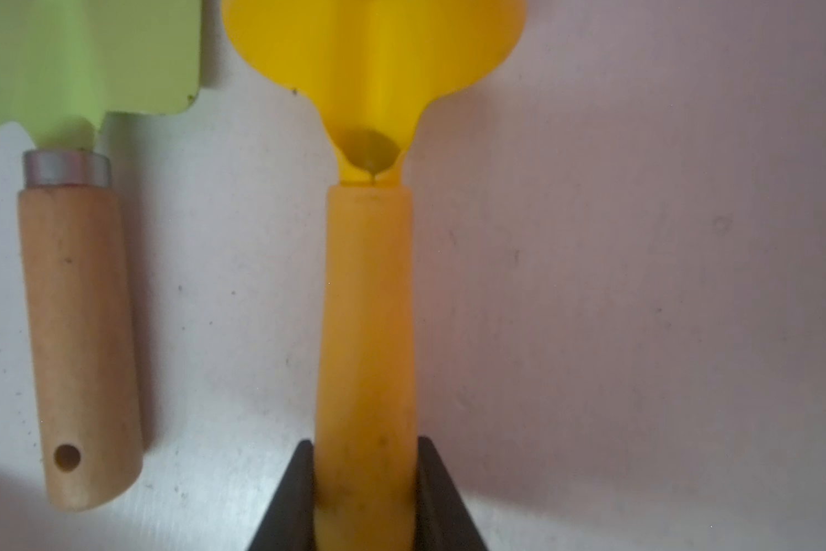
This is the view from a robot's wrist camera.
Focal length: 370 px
1. After a pan to centre the wooden handle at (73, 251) that goes twice as far as needed, on which side of centre does the wooden handle end up, left or right?
right
2. If you cropped rows off the top of the photo one at a time, which of the shovel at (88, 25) or the wooden handle would disappear first?
the shovel
